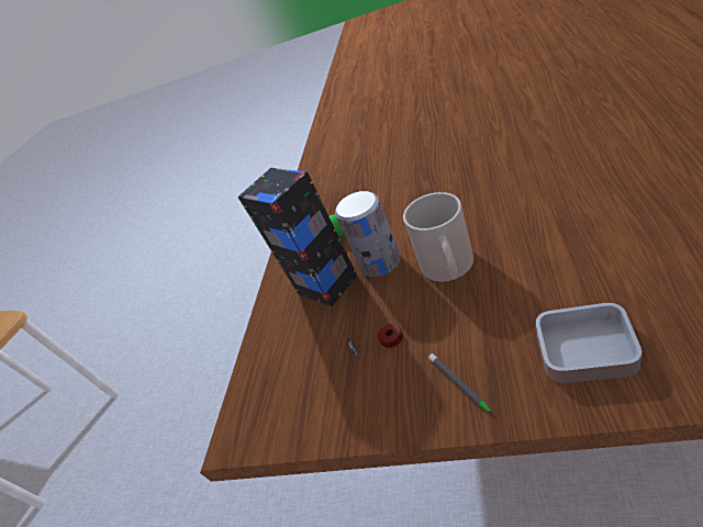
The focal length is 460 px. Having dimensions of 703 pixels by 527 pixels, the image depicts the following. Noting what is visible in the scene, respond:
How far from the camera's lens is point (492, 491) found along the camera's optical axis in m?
1.055

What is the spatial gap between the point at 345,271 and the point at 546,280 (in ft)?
0.949

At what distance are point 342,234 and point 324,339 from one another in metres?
0.217

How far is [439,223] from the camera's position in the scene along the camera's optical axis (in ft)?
2.255

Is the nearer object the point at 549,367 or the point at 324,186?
the point at 549,367

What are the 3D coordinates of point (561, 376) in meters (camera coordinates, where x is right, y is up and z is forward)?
(0.224, -0.120, 0.484)

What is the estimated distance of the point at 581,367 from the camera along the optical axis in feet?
1.550

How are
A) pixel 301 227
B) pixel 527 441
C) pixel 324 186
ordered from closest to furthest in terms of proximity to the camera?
pixel 527 441
pixel 301 227
pixel 324 186

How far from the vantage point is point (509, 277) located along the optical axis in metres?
0.626

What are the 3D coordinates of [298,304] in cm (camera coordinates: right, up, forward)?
(-8.4, -6.5, 73.7)

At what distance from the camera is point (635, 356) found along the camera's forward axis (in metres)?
0.460

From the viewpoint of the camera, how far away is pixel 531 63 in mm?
1067

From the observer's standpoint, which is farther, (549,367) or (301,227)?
(301,227)

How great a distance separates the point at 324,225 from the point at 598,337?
375 millimetres

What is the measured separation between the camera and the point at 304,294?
736mm

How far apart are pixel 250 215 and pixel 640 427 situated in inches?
20.42

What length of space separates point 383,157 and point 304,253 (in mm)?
423

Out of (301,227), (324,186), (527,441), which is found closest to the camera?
(527,441)

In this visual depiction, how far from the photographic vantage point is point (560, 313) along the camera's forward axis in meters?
0.530

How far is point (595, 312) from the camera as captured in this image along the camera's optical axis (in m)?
0.523

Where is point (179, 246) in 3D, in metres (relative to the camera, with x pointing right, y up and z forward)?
(-0.874, 0.088, 2.398)

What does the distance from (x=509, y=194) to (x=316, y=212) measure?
32.9 centimetres
